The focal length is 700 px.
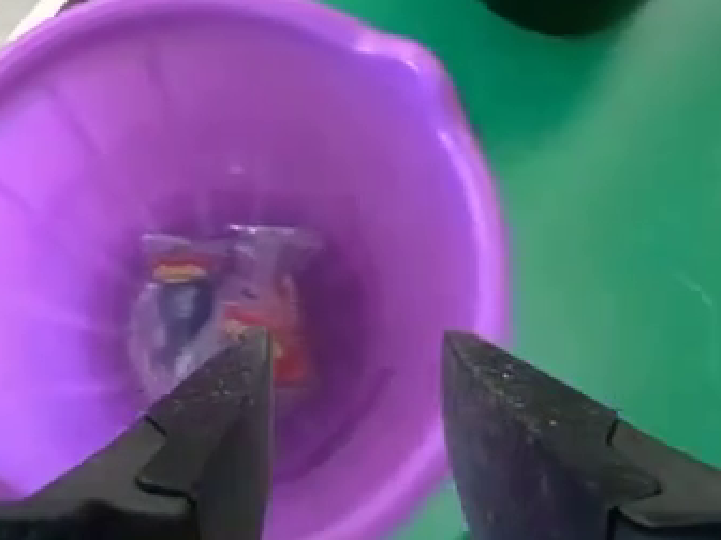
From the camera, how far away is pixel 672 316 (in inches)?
13.06

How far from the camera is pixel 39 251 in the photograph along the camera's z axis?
0.779ft

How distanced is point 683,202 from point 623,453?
307 mm

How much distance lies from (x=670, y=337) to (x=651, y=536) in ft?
0.971

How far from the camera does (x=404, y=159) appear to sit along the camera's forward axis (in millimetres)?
215

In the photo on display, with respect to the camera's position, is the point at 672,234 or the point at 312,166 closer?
the point at 312,166

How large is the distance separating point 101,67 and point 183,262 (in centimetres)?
10.7

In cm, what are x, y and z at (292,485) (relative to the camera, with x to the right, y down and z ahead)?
(-2.2, 6.8, 22.2)

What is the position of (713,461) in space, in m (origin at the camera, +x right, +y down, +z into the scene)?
(0.151, 0.083, 0.319)

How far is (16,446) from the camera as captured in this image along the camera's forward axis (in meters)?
0.189

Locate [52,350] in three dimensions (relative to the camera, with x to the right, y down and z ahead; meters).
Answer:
(-0.115, 0.030, 0.250)

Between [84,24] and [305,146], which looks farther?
[305,146]

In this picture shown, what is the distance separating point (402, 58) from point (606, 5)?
185mm

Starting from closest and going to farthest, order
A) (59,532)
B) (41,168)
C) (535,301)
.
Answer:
1. (59,532)
2. (41,168)
3. (535,301)

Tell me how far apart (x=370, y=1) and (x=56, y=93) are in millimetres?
199

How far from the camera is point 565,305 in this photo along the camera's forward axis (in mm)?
328

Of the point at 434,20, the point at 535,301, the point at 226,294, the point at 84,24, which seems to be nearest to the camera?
the point at 84,24

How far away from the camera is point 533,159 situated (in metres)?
0.343

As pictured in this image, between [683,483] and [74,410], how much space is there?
22.5cm

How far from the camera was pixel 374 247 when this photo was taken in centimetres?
26.8

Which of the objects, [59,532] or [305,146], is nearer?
[59,532]

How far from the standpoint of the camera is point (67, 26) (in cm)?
19.0

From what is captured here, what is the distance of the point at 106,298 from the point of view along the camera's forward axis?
0.946 ft
